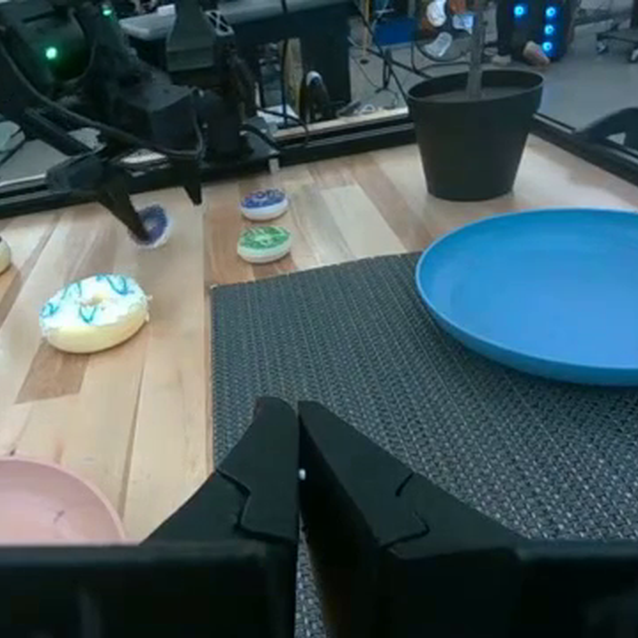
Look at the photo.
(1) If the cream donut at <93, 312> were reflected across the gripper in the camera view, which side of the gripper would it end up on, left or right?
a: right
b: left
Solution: a
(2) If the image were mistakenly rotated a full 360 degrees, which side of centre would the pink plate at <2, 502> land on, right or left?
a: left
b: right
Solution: a
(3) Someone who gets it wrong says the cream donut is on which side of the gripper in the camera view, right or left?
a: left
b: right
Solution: b
